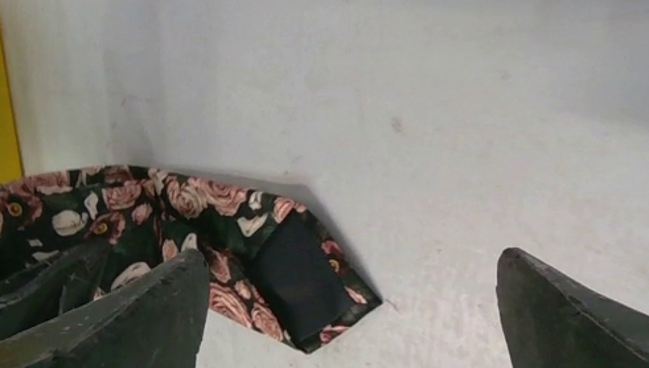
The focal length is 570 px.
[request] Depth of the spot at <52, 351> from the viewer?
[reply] 0.086 m
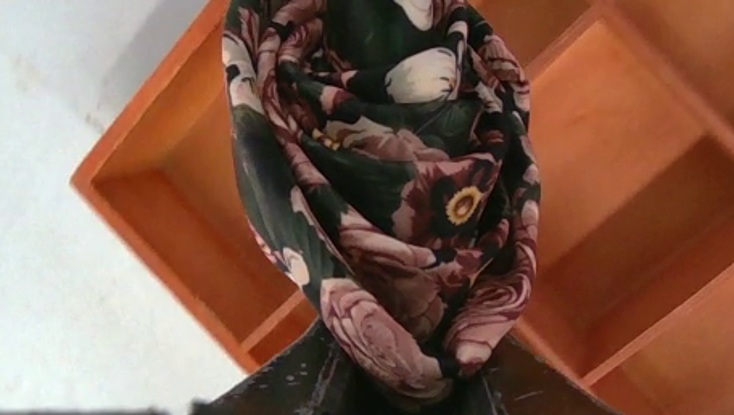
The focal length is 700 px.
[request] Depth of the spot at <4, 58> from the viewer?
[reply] 0.318 m
